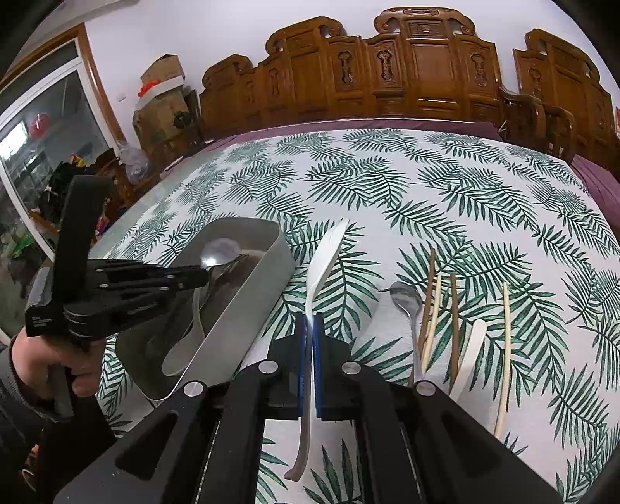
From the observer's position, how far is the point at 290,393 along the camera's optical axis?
0.069m

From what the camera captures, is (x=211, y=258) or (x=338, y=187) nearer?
(x=211, y=258)

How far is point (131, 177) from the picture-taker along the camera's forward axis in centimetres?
140.4

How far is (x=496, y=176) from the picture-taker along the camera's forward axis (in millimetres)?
297

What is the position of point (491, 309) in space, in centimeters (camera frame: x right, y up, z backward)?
(16.6, -4.3, -16.7)

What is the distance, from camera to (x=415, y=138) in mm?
461

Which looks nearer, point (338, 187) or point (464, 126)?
point (338, 187)

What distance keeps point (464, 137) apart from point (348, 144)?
296 millimetres

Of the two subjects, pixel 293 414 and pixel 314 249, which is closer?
pixel 293 414

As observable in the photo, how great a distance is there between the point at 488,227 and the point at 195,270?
13.15 inches

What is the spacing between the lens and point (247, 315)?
0.651ft

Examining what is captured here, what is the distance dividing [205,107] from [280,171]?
1723 mm

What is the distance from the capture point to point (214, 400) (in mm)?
66

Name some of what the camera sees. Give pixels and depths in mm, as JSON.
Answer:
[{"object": "small metal spoon", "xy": [405, 299], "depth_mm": 203}, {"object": "white plastic spoon", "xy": [326, 256], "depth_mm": 137}, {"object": "tray", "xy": [248, 299], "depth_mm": 198}]

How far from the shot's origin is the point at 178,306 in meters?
0.259

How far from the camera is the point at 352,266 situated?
0.247 meters

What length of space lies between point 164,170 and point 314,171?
5.007 ft

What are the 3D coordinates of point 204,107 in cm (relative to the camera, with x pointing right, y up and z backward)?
(-87.3, 129.1, -155.2)
